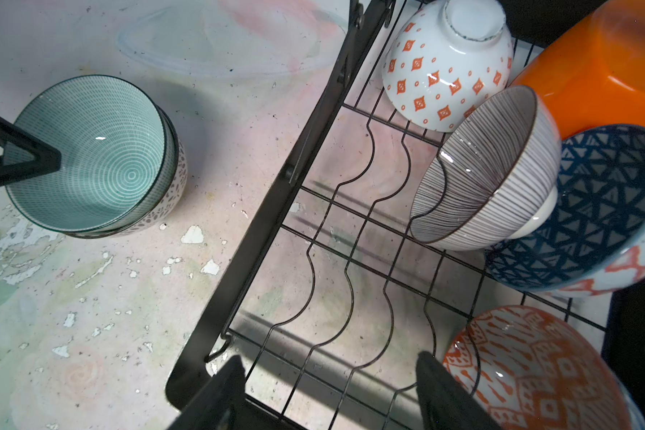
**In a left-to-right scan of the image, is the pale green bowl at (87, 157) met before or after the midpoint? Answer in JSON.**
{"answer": "before"}

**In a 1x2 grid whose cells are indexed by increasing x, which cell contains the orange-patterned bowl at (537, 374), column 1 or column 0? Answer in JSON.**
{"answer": "column 1"}

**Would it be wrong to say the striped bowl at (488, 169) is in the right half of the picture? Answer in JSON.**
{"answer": "no"}

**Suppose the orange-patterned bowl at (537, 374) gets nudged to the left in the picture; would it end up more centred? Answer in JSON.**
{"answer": "yes"}

